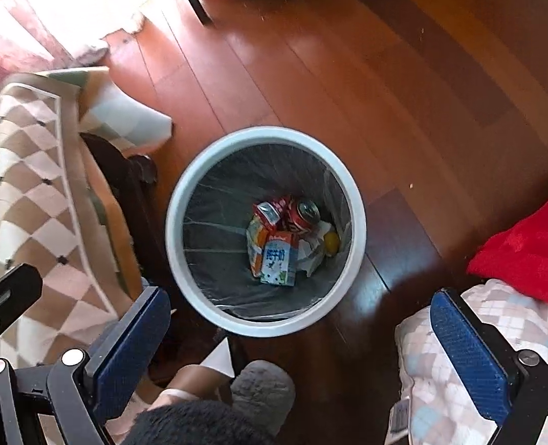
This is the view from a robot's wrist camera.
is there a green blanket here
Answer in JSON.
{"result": false}

